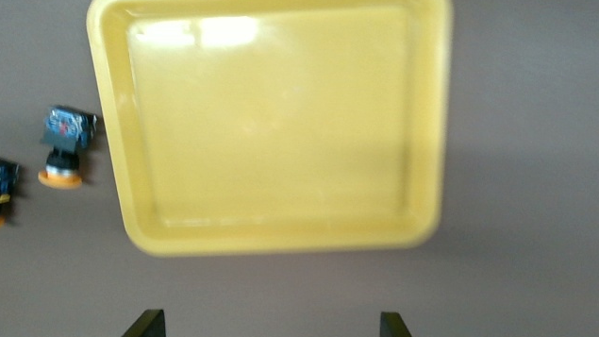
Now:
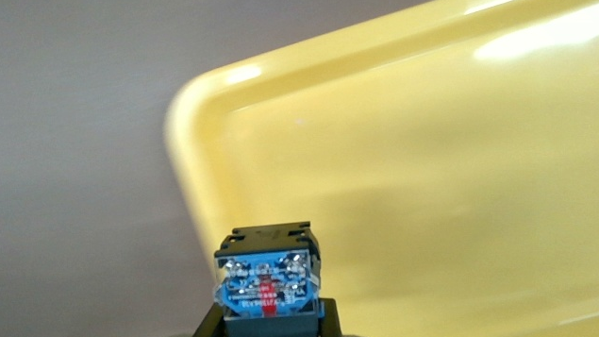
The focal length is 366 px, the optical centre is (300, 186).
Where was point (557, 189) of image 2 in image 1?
[333, 126]
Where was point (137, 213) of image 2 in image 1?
[55, 75]
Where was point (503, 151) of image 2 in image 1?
[302, 92]
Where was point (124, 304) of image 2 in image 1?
[35, 138]
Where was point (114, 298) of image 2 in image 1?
[28, 132]
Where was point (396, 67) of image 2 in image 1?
[242, 19]
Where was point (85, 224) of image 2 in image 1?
[16, 73]
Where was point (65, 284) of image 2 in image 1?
out of view
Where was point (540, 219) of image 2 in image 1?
[320, 144]
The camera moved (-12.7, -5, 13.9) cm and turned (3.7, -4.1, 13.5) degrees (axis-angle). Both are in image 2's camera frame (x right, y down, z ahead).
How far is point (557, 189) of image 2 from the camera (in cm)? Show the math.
Same point in image 1: (333, 126)
Lens distortion: small
With the camera's turn undone = (333, 126) rotated by (-3.7, 4.1, -13.5) degrees = (347, 140)
Disparity in x = 347 - 557 = -210 px
Pixels from centre = 347 - 300 = 47 px
Depth = (focal length * move right - pixels from centre * move ahead) / disparity = (366 * (-12.7) - 47 * 13.9) / (-210) = (-4648.2 - 653.3) / (-210) = -5301.5 / (-210) = 25.2 cm
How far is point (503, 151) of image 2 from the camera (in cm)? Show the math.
Same point in image 1: (302, 92)
Lens distortion: small
With the camera's turn undone = (302, 92) rotated by (-3.7, 4.1, -13.5) degrees = (309, 116)
Disparity in x = 309 - 503 = -194 px
Pixels from centre = 309 - 300 = 9 px
Depth = (focal length * move right - pixels from centre * move ahead) / disparity = (366 * (-12.7) - 9 * 13.9) / (-194) = (-4648.2 - 125.1) / (-194) = -4773.3 / (-194) = 24.6 cm
